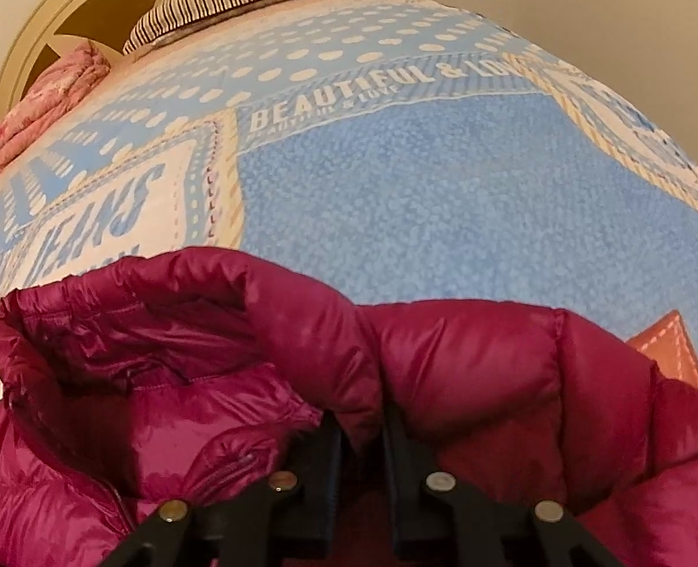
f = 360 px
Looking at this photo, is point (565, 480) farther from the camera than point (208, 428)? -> no
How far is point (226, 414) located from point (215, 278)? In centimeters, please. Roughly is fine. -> approx 5 cm
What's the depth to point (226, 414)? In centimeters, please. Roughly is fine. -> I'd estimate 12 cm.
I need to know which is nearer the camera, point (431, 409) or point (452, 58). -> It's point (431, 409).
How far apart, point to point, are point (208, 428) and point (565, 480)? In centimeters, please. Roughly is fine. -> Looks like 13 cm.
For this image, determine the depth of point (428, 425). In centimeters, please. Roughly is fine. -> 10 cm or so.
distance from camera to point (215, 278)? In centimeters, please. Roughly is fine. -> The depth is 10 cm.
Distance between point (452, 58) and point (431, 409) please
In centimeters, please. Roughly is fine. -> 36 cm
